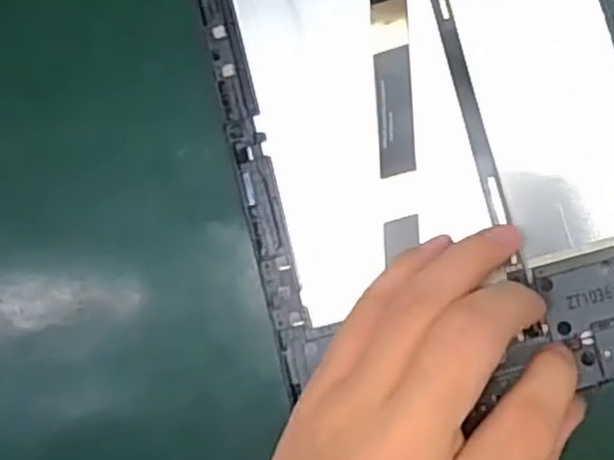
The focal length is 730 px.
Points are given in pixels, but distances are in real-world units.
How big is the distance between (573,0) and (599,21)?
0.012 meters

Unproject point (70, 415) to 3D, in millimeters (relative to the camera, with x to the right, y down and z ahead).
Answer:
(-86, 68, 309)

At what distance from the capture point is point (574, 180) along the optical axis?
0.247 m

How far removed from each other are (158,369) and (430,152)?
13.4 centimetres

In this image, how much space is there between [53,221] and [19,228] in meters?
0.014

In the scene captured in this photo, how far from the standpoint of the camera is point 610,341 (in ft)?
0.790

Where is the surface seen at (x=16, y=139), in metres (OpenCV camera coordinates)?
(-0.115, -0.038, 0.324)

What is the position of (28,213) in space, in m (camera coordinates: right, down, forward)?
(-0.109, -0.008, 0.323)

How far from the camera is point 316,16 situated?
0.883 feet

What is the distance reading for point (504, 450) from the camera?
8.03 inches

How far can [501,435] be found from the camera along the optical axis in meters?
0.207

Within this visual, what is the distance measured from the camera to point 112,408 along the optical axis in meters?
0.307

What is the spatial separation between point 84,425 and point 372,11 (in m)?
0.190

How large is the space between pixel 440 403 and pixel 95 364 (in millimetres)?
157

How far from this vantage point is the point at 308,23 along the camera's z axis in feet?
0.886

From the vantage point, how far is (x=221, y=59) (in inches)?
10.96

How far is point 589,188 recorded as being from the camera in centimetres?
24.5

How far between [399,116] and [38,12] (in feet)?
0.514
